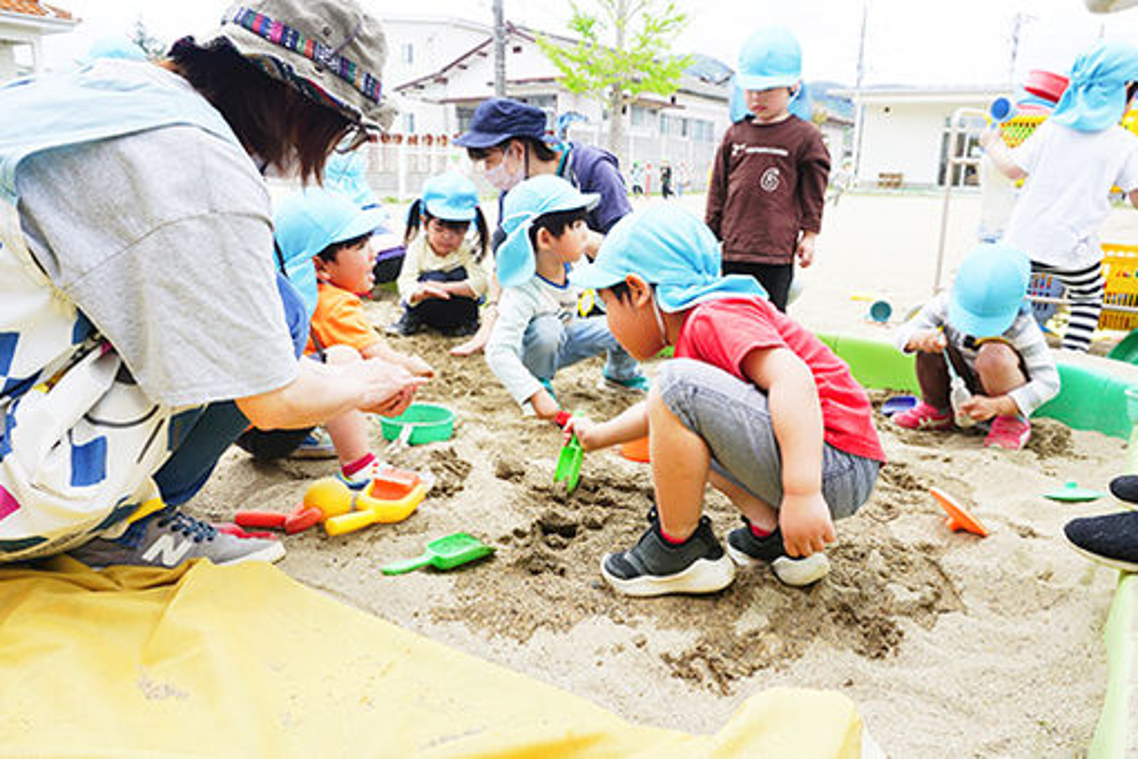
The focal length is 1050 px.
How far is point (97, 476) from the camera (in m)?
1.138
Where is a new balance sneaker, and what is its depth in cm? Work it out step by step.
Position in the image: (175, 543)
Edges: (72, 552), (280, 543)
Size in the image = √((280 - 72)² + (552 - 543)²) = 208 px
Real size ≈ 26.8 cm
Depth = focal length × real size / size in the image = 1050 × 26.8 / 208 = 135.3 cm
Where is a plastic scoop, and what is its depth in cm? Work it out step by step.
Position in the image: (442, 554)
Edges: (380, 570), (492, 548)
Size in the image = √((492 - 380)² + (570 - 548)²) = 114 px
Real size ≈ 16.2 cm
Depth = focal length × real size / size in the image = 1050 × 16.2 / 114 = 149.2 cm
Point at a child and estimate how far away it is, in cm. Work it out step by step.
Position in the image: (724, 414)
Edges: (652, 208), (791, 583)
Size in the image = √((791 - 652)² + (583 - 208)²) = 400 px
Real size ≈ 52.3 cm
Depth = focal length × real size / size in the image = 1050 × 52.3 / 400 = 137.3 cm
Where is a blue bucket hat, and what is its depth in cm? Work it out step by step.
Position in the image: (666, 260)
Edges: (601, 246), (762, 286)
Size in the image = √((762 - 601)² + (286 - 246)²) = 166 px
Real size ≈ 22.5 cm
Depth = focal length × real size / size in the image = 1050 × 22.5 / 166 = 142.3 cm
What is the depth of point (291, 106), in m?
1.230
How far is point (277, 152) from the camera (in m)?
1.251
